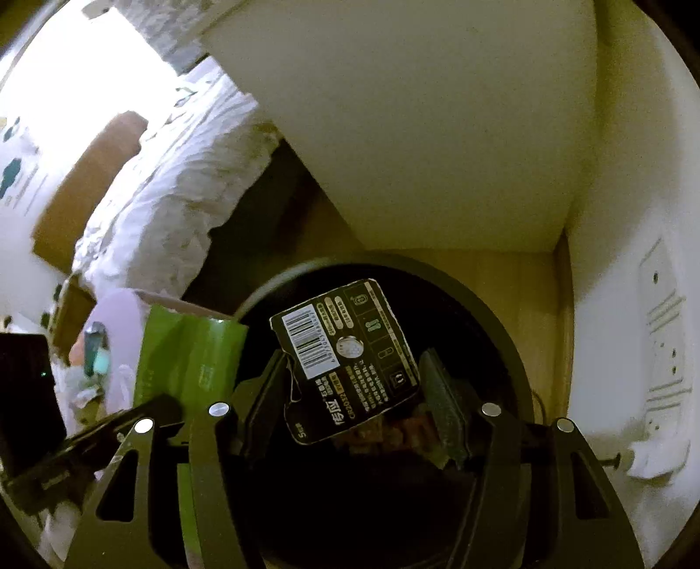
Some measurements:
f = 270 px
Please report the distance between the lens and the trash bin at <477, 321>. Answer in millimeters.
168
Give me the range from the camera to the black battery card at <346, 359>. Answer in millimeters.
128
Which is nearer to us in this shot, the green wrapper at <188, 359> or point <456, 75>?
green wrapper at <188, 359>
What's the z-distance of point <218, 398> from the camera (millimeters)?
125
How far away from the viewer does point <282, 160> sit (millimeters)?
799
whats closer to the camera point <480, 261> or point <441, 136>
point <441, 136>
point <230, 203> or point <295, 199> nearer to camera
point <230, 203>
